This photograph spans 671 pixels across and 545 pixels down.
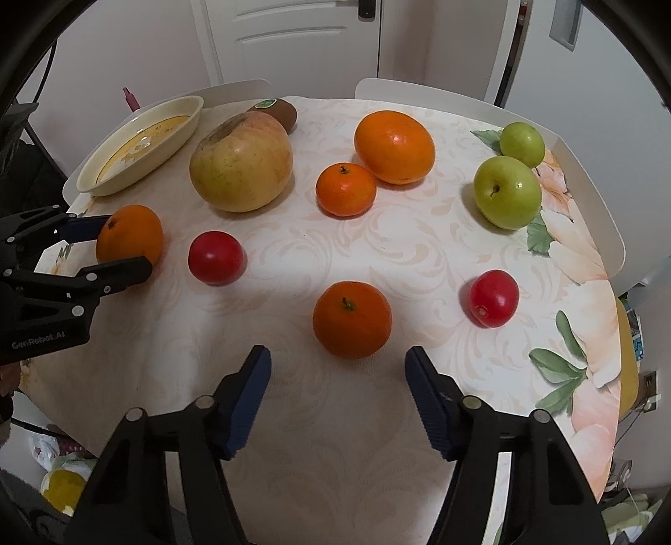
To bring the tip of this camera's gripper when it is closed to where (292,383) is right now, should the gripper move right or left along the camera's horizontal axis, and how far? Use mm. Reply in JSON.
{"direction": "left", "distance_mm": 22}

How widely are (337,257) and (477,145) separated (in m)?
0.209

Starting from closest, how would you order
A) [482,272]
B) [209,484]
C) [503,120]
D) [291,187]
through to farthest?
[209,484] → [482,272] → [291,187] → [503,120]

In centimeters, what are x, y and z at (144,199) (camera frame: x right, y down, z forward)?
(-18.5, -8.3, 18.6)

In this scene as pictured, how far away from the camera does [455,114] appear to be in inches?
8.94

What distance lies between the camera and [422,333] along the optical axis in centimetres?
12.7

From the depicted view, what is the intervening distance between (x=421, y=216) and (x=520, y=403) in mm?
135

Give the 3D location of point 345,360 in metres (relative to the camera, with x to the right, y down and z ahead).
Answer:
(0.005, 0.036, 0.122)

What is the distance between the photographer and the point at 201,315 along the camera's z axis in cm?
13.4

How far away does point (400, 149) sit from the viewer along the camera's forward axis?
0.474 feet

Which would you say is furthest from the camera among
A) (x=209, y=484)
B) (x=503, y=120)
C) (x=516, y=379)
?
(x=503, y=120)

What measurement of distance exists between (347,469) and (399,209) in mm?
158

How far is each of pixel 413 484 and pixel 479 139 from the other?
312 millimetres

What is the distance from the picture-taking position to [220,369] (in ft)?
0.394

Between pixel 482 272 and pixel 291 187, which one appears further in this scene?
pixel 291 187

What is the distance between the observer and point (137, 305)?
0.448ft

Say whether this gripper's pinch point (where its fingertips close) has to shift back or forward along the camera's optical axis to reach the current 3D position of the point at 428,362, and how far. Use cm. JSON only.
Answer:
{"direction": "back", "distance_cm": 3.6}

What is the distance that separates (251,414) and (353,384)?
54 mm

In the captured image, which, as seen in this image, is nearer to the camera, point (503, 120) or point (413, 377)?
point (413, 377)

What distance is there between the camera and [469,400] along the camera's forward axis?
0.068 meters

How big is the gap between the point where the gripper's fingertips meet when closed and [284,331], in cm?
3.1

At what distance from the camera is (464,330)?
0.127m

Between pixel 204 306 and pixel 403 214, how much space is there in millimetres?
139

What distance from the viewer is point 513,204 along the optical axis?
0.130 meters

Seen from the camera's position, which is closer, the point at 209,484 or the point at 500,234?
the point at 209,484

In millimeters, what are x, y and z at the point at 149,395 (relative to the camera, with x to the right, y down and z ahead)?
(-109, 63, 111)

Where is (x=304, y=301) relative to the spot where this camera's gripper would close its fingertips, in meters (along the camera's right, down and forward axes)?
(-0.018, -0.028, 0.008)
